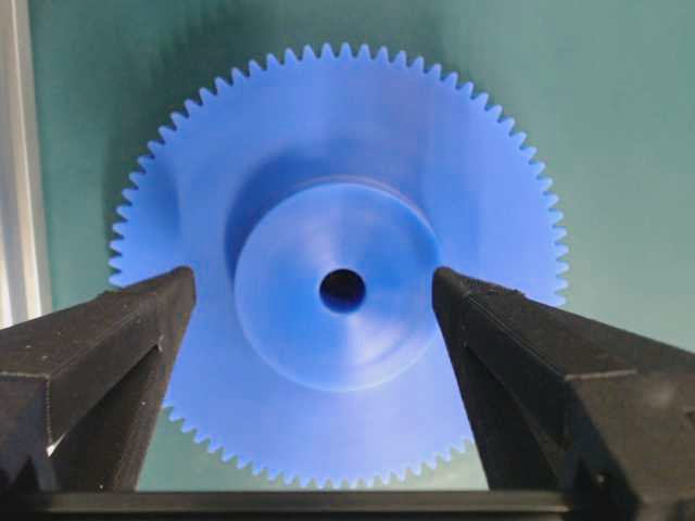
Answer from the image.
Input: More than 10 cm between the camera and the spot at pixel (188, 434)?
A. No
B. Yes
Output: B. Yes
Input: What's the camera's distance to the spot at pixel (92, 231)?
A. 30 cm
B. 18 cm
Output: B. 18 cm
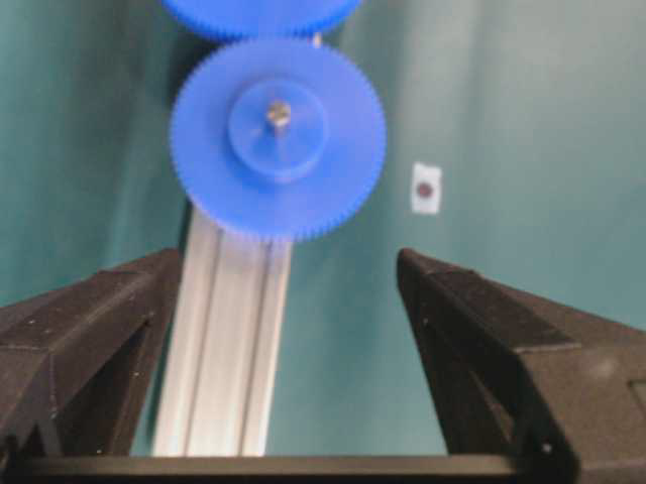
Input: More than 19 cm between the camera and the spot at pixel (375, 385)?
A. No
B. Yes
Output: B. Yes
Input: What's the camera's distance to the spot at pixel (228, 250)?
A. 12 cm
B. 7 cm
C. 21 cm
D. 38 cm
Output: D. 38 cm
